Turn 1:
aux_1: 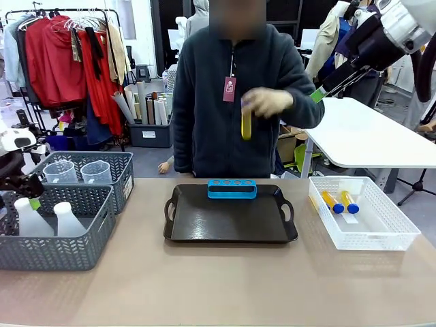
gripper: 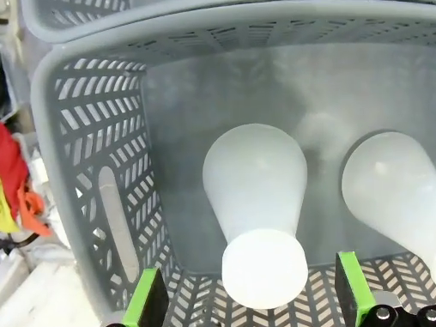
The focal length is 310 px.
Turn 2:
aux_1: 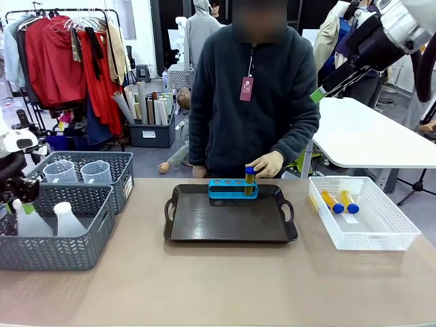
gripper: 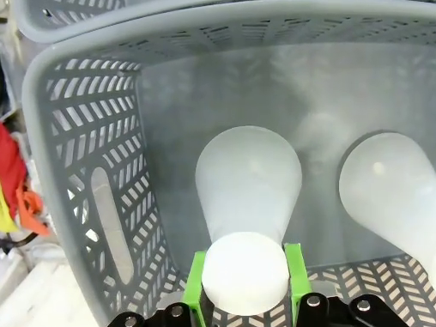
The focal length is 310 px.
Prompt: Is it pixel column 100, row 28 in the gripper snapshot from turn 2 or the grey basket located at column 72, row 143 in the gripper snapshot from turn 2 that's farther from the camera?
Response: Farther: the grey basket located at column 72, row 143 in the gripper snapshot from turn 2

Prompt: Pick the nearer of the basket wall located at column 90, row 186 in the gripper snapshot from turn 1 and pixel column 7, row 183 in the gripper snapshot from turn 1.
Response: the basket wall located at column 90, row 186 in the gripper snapshot from turn 1

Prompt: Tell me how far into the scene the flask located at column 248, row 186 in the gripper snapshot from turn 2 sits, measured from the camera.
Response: It's about 18.0 centimetres away.

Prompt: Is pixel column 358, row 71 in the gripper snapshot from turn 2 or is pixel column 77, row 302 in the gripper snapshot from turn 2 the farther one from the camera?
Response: Pixel column 77, row 302 in the gripper snapshot from turn 2 lies farther out.

